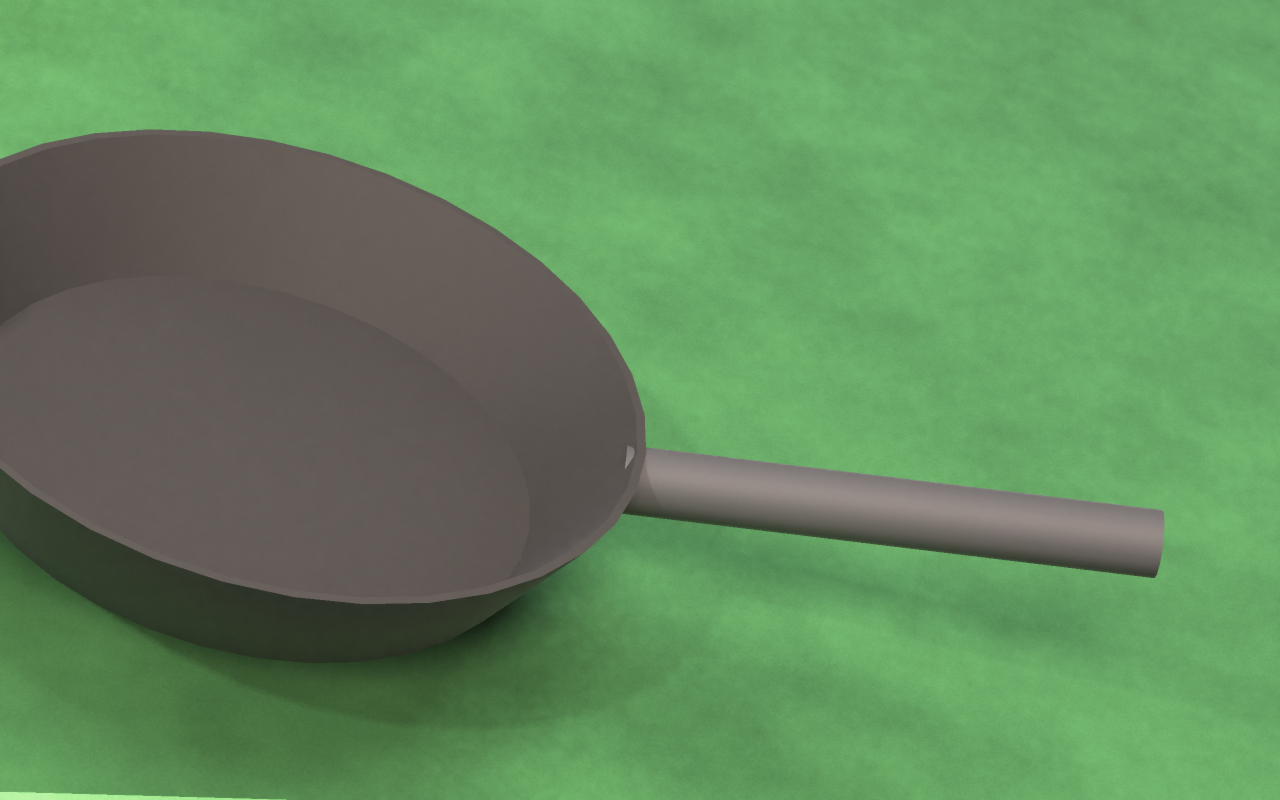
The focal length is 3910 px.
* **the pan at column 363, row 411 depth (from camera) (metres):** 1.28
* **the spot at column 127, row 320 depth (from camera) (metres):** 1.29
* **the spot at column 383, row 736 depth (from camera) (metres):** 1.16
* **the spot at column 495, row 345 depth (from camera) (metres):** 1.31
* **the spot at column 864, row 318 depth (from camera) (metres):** 1.43
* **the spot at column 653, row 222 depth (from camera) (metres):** 1.44
